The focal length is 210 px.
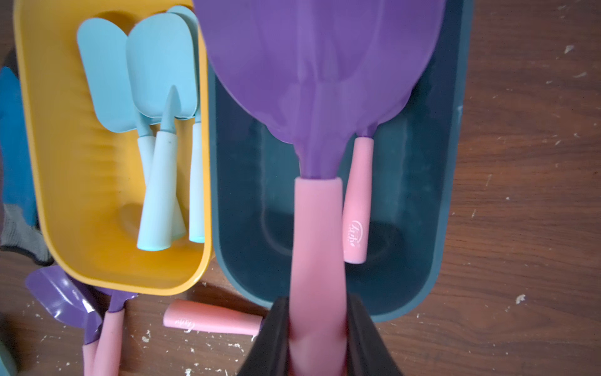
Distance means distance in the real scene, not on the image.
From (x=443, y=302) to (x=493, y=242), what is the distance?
70 mm

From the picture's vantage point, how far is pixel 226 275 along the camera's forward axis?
6.17 inches

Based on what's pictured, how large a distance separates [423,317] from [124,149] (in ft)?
1.163

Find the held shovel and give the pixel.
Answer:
[319, 82]

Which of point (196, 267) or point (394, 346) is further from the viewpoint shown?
point (394, 346)

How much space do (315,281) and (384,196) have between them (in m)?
0.149

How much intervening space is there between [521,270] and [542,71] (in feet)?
0.537

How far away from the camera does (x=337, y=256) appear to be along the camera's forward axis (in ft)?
0.240

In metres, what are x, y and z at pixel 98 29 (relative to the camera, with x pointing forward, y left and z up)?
(0.189, 0.189, 0.133)

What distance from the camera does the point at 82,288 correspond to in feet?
0.837

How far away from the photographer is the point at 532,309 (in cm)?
19.7

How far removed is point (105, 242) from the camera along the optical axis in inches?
8.41

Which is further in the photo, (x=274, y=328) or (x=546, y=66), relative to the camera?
(x=546, y=66)

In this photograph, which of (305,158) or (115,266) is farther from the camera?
(115,266)

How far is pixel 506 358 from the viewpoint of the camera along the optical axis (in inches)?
8.06

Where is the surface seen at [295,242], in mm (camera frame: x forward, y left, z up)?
(75, 4, -18)

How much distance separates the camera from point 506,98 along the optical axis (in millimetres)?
181

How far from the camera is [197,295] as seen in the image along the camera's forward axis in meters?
0.243
